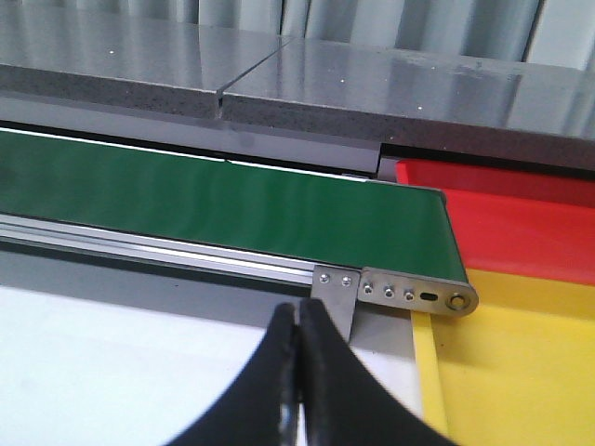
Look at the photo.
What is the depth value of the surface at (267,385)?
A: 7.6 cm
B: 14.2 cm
A
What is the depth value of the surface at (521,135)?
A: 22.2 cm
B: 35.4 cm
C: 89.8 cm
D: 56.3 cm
D
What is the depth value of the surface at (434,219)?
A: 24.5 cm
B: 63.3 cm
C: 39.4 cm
C
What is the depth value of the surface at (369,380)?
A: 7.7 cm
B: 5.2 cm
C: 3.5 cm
A
